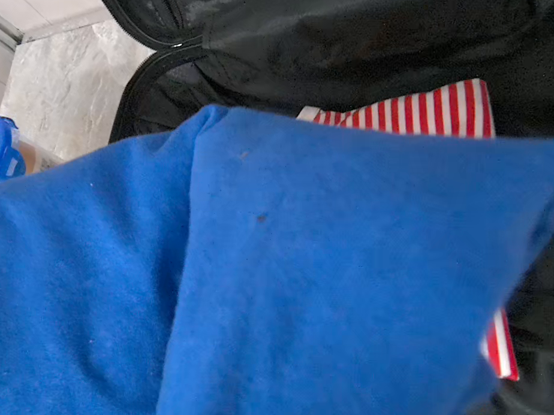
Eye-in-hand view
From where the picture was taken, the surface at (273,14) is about 33.2 cm away.
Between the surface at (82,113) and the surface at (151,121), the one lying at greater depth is the surface at (82,113).
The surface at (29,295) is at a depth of 12.5 cm.
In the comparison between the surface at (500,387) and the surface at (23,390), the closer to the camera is the surface at (23,390).
